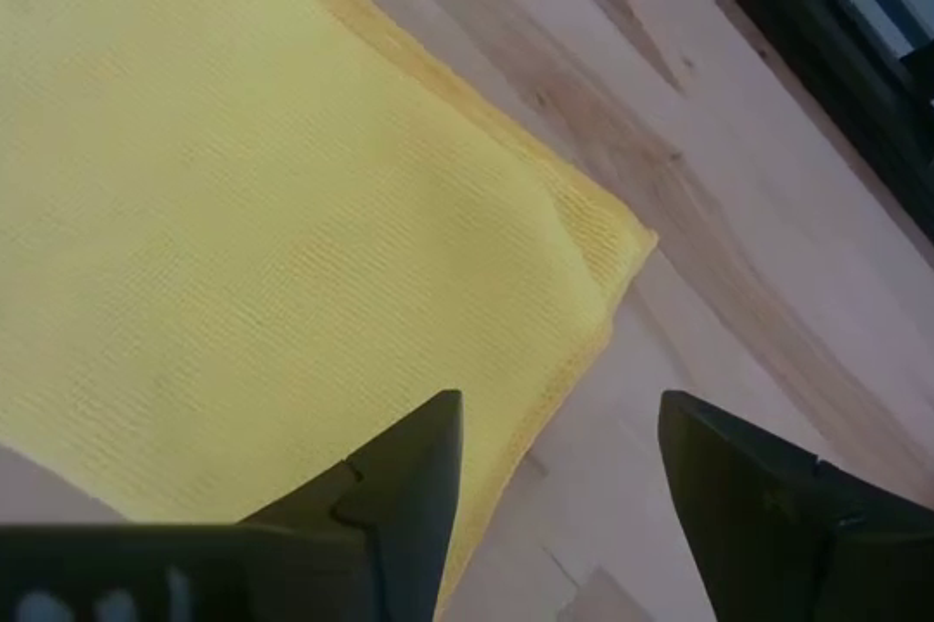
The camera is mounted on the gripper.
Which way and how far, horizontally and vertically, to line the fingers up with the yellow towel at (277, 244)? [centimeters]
7.5cm to the left / 2.0cm up.
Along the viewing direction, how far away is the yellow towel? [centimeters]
15.4cm.
